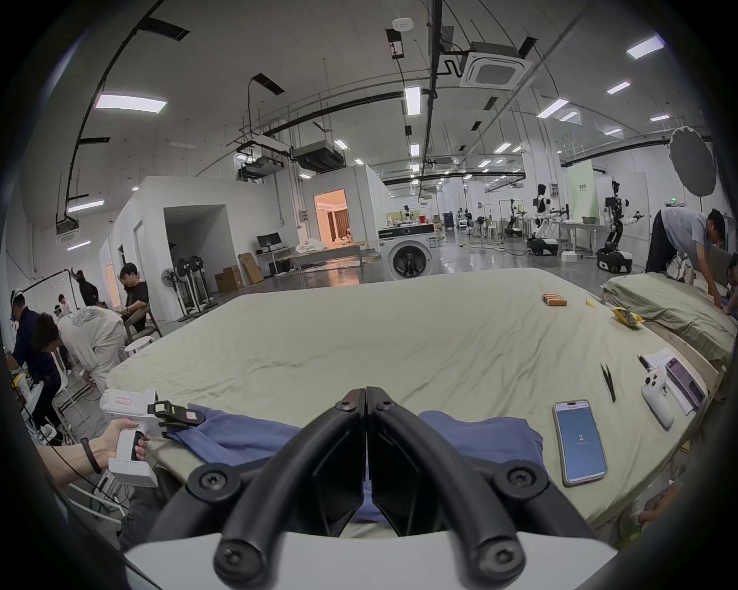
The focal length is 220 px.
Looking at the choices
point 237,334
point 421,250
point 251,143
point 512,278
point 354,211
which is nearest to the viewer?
point 237,334

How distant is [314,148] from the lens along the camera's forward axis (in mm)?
5023

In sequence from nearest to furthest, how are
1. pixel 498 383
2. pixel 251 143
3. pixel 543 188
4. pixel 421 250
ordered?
pixel 498 383 < pixel 421 250 < pixel 543 188 < pixel 251 143

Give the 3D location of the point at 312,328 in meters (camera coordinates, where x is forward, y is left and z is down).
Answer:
(0.734, 0.197, 0.116)

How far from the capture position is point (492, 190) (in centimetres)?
696.3

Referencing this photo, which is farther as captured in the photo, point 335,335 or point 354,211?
point 354,211

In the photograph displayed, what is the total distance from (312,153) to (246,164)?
6.775 feet

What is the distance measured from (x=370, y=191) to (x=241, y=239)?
167.55 inches

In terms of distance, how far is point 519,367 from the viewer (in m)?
0.365

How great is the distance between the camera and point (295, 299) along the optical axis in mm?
1133

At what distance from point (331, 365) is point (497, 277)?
880 mm

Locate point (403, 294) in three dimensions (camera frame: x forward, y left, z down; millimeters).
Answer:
(948, -151, -5)

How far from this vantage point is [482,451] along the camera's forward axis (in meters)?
0.220

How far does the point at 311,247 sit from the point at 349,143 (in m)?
8.283

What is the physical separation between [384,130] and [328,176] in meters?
3.636

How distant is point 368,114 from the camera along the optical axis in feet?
20.230

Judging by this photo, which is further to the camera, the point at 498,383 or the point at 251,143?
the point at 251,143

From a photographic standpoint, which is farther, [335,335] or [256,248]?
[256,248]

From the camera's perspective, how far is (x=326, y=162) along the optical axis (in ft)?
18.884

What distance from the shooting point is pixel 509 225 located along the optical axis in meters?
6.734

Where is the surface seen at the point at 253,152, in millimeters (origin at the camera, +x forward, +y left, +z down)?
(5029, 3478, -4283)

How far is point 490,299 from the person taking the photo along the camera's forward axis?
28.32 inches

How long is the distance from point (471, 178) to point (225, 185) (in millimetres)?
8397
